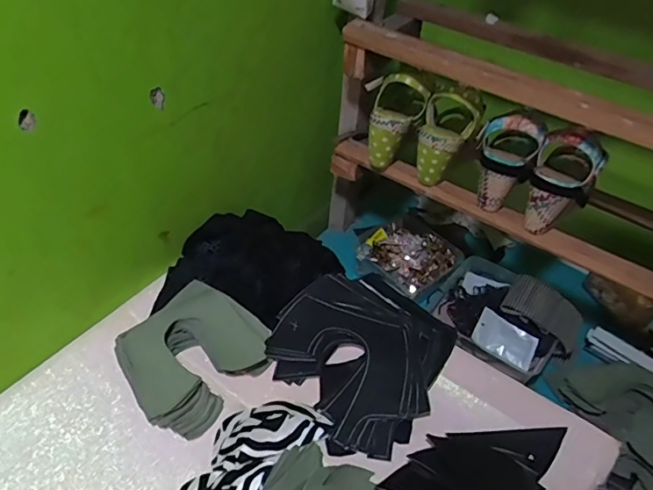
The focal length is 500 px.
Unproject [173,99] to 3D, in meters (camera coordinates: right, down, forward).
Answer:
(-0.192, -0.182, 0.625)

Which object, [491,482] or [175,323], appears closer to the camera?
[491,482]

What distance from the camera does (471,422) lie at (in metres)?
0.616

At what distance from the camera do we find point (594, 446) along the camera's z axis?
23.81 inches

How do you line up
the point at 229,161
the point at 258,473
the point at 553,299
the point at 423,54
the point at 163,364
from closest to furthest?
the point at 258,473 → the point at 163,364 → the point at 423,54 → the point at 229,161 → the point at 553,299

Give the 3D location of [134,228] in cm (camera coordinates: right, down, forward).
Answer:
(-24.9, -2.1, 64.7)

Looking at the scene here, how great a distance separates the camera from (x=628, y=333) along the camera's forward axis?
2.907 feet

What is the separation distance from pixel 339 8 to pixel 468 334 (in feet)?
1.795

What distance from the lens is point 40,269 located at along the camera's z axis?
21.81 inches

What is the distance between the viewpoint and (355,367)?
2.139ft

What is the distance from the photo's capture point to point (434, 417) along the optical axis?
0.618 m

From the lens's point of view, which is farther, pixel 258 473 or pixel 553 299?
pixel 553 299

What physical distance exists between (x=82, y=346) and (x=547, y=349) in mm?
688

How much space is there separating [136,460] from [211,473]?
0.284 feet

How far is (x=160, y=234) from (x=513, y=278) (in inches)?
24.63

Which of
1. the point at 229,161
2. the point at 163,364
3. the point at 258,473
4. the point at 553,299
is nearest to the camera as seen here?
the point at 258,473

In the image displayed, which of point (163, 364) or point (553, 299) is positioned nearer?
point (163, 364)

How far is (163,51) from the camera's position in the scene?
0.591 m

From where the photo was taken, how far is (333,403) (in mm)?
617

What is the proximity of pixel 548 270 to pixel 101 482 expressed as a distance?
857 millimetres

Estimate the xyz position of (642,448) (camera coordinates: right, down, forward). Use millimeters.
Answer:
(457, 294, 722)

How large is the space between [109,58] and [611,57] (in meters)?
0.640

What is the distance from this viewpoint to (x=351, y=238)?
102.0 centimetres
